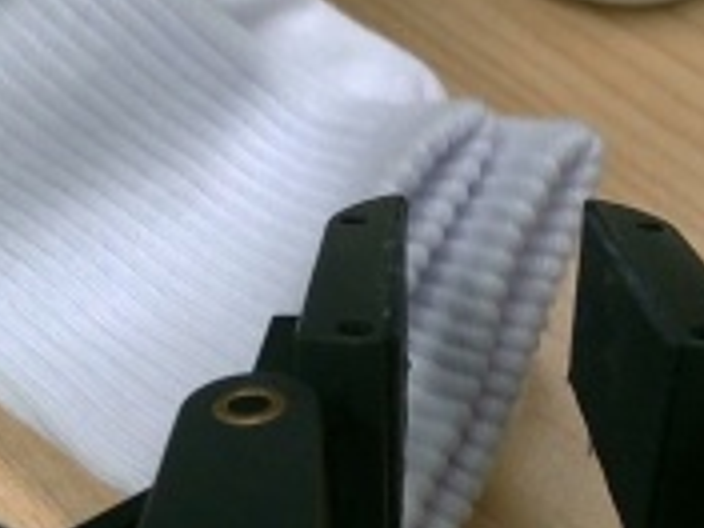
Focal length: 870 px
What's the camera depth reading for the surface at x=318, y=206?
0.135 m
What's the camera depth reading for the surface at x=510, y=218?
0.118 m
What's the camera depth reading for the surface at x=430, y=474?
0.106 m
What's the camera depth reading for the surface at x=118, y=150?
0.144 m
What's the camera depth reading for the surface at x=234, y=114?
0.146 m
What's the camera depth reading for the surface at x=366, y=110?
0.140 m
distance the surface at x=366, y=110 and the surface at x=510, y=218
0.035 m
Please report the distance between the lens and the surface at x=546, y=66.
0.172 m
